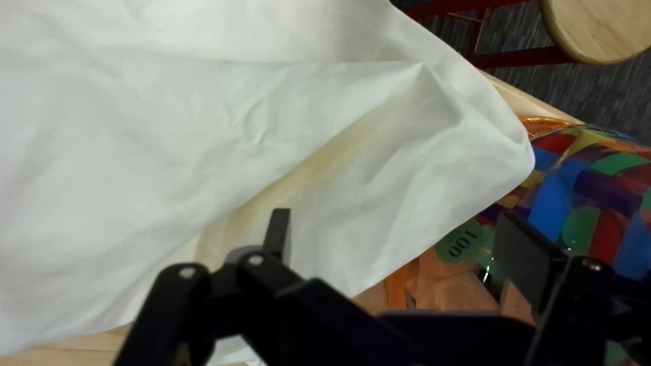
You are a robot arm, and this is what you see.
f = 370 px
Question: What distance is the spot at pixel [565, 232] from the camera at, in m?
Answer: It's roughly 0.248 m from the lens.

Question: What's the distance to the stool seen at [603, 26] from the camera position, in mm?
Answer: That's 682 mm.

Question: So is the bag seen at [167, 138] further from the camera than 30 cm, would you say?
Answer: no

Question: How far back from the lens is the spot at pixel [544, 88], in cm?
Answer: It's roughly 145.8 cm from the lens.

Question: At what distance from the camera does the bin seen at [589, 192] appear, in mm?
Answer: Estimated at 232 mm.

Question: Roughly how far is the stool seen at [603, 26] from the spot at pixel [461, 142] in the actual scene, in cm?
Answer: Looks like 70.1 cm.

